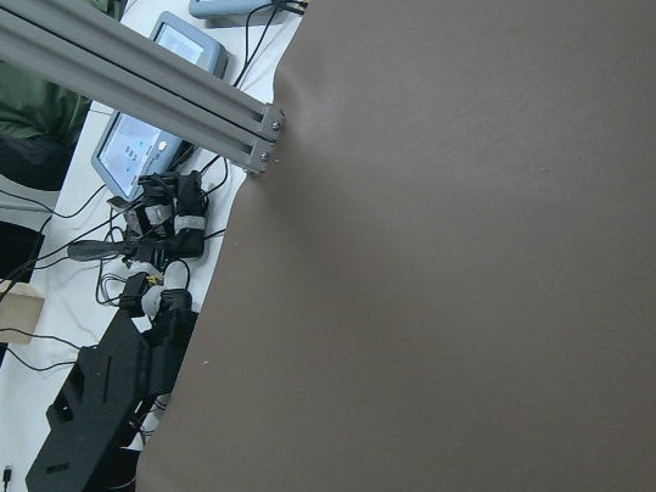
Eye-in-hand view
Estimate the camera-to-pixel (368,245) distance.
~0.465 m

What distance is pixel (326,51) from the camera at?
~0.551 m

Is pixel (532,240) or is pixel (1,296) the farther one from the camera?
pixel (1,296)

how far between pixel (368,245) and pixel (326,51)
~0.210 m

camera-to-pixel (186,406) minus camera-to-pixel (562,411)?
~0.233 m

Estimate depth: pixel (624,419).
~0.315 m

